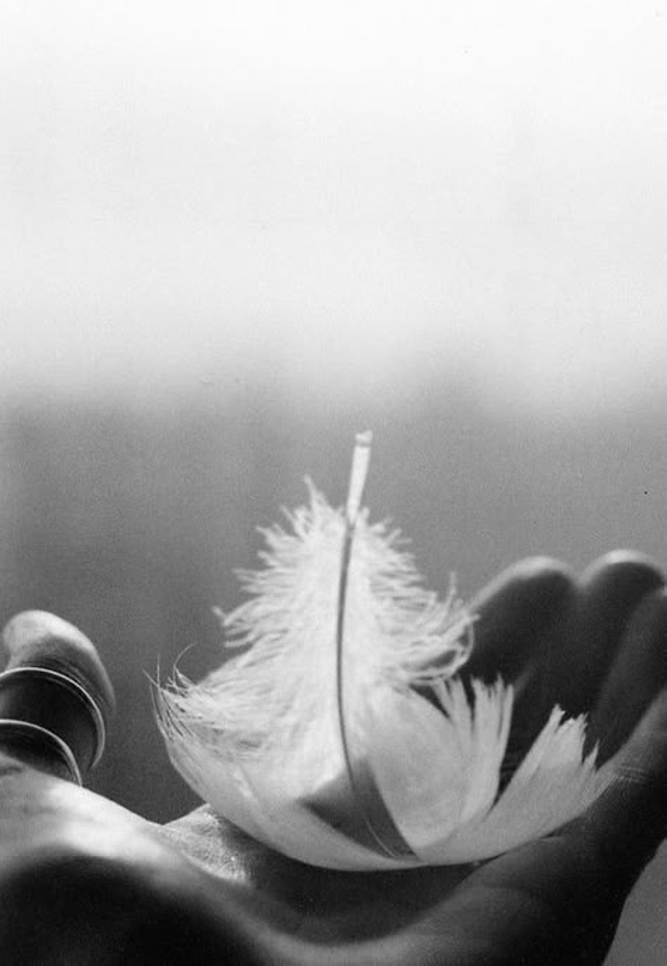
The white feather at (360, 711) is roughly 5.0 centimeters across.
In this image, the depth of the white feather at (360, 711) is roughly 27.5 centimeters.
